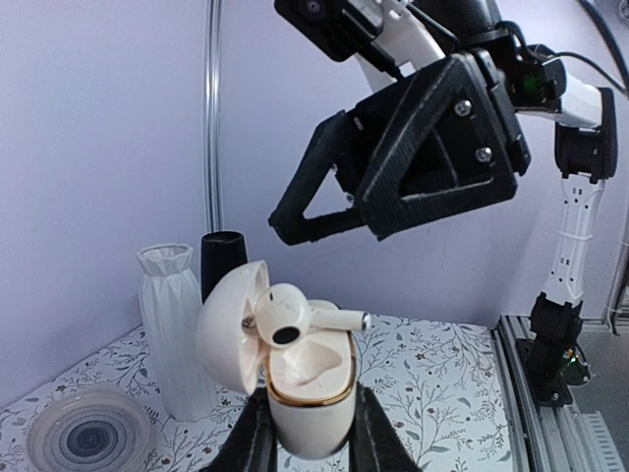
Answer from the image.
<question>Please give distance of point [425, 240] from point [152, 341]. I need it in inches. Number only.</question>
<answer>22.7</answer>
<question>Work out whether point [502, 99] or point [152, 341] is the more distant one.</question>
<answer>point [152, 341]</answer>
<question>Is the distance from the camera to point [385, 47] greater than the distance to point [584, 352]?</question>
<answer>no</answer>
<question>Camera-to-point [171, 164] range in inches? Number only.</question>
<answer>28.1</answer>
<question>How far is point [252, 107] from me, looking through this camera in inches? Number only.</question>
<answer>30.6</answer>
<question>Guess how far point [425, 240] is from the lens. I need it in inches. Number only.</question>
<answer>28.0</answer>
<question>Point [171, 164] to point [584, 352], how far in inches? Number only.</question>
<answer>38.3</answer>
